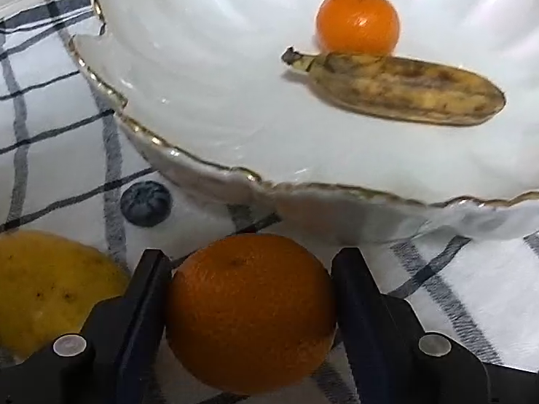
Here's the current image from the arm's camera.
Who is nearer to the camera, the spotted small banana or the scalloped white bowl?
the spotted small banana
Tell me how wide the blueberry near (143, 204) is. [centimetres]
around 2.3 cm
What's the actual width across the spotted small banana in centimetres?
around 2.8 cm
